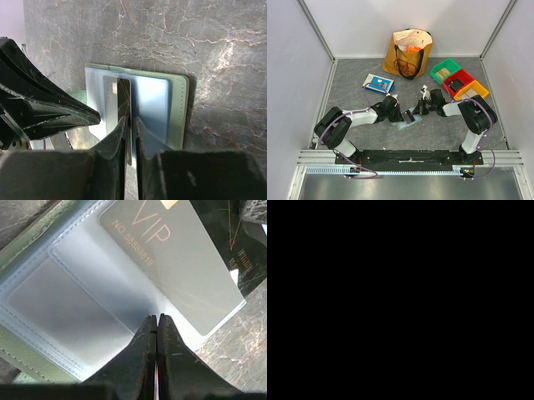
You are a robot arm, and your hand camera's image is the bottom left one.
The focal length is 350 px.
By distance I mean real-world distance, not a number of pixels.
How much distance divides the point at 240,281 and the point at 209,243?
0.100ft

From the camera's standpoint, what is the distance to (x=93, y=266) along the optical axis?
129 mm

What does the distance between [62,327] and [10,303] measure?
2.2 centimetres

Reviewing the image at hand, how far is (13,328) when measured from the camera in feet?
0.415

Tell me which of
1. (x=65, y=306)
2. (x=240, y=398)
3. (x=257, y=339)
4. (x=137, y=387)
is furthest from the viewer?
(x=257, y=339)

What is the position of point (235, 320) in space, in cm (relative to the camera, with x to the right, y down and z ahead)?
(5.8, 1.2, 19.6)

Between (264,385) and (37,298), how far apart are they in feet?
0.601

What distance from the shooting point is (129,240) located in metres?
0.131

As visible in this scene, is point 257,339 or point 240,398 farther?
point 257,339

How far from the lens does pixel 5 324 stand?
125 mm

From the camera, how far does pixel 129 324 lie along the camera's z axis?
0.484 ft

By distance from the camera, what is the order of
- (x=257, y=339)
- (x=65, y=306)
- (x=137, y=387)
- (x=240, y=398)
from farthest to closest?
(x=257, y=339), (x=65, y=306), (x=137, y=387), (x=240, y=398)

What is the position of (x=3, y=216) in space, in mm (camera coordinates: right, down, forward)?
(-42, -27, 115)

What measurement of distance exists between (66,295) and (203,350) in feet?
0.308

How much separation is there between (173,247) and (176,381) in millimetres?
71

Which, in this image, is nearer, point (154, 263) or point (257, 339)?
point (154, 263)

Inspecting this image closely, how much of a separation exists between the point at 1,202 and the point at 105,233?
1.39 inches

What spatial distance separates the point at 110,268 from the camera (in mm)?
132

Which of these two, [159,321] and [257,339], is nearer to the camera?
[159,321]

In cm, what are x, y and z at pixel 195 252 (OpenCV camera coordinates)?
(2.6, -2.0, 14.4)

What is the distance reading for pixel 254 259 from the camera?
0.526 feet

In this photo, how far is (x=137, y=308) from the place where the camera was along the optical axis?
14.6 cm

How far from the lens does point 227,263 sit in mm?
154
